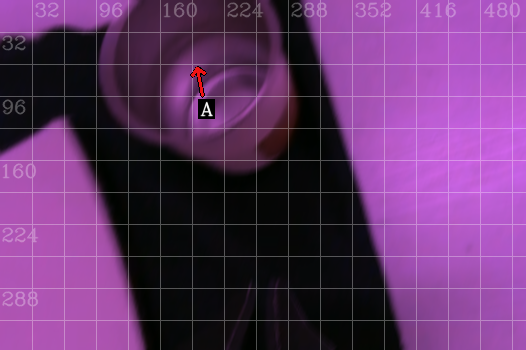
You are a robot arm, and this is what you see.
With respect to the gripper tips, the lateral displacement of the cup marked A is 38 mm to the left.
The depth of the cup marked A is 264 mm.
